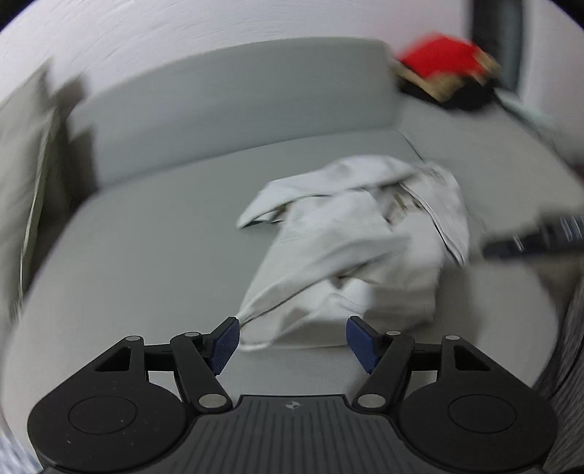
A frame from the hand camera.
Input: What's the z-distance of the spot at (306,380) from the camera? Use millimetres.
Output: It's 201 mm away.
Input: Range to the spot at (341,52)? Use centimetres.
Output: Maybe 49.7 cm.
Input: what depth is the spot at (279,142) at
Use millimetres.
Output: Roughly 549 mm.
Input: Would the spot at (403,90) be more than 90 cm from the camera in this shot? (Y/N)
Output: N.
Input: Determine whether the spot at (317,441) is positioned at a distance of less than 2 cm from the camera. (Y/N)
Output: N.
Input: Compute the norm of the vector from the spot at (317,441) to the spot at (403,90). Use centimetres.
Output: I get 80.3 cm.
